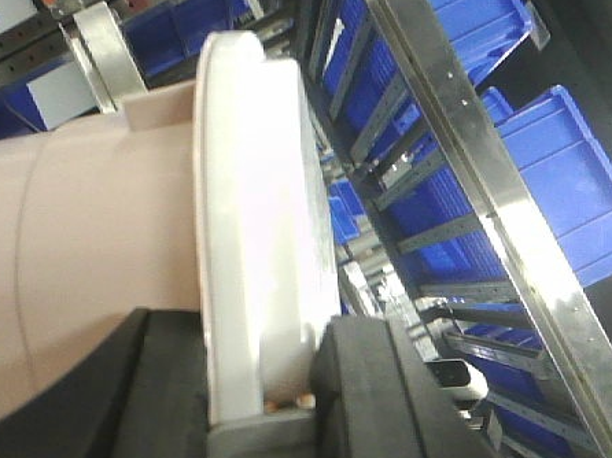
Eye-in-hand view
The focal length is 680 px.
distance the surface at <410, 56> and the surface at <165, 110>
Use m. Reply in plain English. In the real scene, the surface at <410, 56> and the surface at <165, 110> are separated by 0.963m, point to point.
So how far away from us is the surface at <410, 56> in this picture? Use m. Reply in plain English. From the viewpoint of this photo, the surface at <410, 56> is 1.044m away.
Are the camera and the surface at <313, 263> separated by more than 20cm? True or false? False.
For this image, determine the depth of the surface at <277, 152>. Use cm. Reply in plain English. The surface at <277, 152> is at a depth of 10.8cm.
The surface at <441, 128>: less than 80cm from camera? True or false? False.
